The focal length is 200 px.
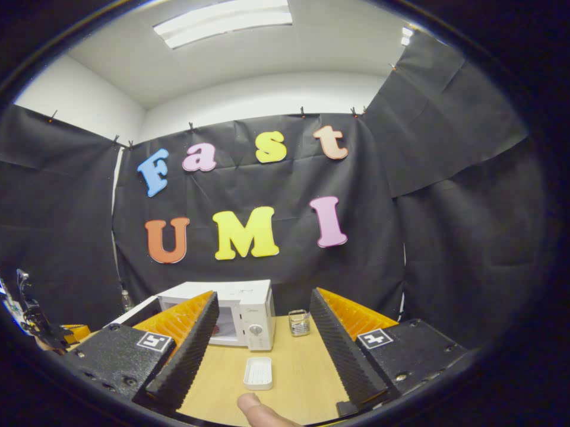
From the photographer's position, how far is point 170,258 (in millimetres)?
930

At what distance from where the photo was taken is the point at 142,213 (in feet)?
3.119

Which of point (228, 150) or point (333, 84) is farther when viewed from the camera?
point (333, 84)

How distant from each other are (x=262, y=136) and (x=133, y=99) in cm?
211.3

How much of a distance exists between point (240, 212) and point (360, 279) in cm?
81.2

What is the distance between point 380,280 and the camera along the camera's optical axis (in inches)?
37.24

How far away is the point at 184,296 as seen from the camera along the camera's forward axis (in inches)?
21.81

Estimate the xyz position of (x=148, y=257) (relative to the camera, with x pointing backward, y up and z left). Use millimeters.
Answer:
(-889, -304, 805)

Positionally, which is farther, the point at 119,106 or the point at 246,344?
the point at 119,106

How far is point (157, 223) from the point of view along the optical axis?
3.154 feet

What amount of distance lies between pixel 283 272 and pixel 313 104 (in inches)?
62.45

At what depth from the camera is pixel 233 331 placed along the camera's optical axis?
0.599m

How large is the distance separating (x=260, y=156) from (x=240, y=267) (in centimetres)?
75.1

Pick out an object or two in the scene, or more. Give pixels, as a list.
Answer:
- white dish (257,373)
- table (288,380)

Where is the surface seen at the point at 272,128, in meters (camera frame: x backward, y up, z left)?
(-1.149, 0.646, 0.063)

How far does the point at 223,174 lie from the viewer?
3.551 ft

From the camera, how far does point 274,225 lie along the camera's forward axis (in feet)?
3.370

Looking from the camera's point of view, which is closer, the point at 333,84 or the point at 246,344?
the point at 246,344
